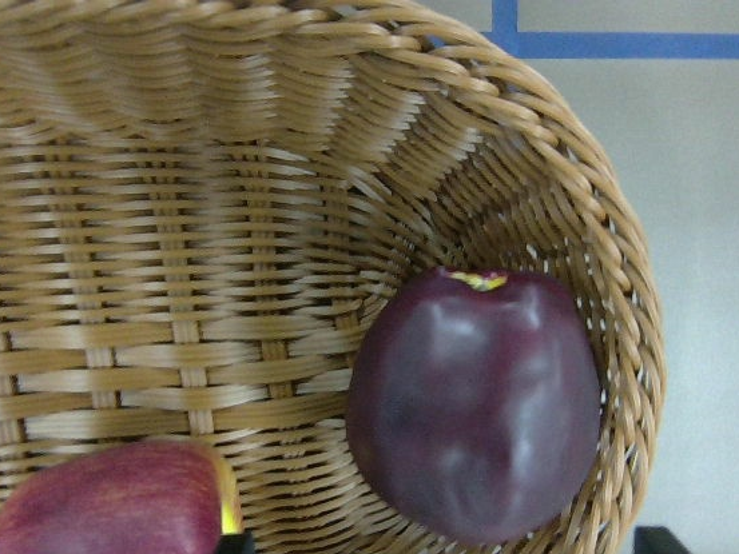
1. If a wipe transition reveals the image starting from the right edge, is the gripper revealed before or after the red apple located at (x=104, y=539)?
before
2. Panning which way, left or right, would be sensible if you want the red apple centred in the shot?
left
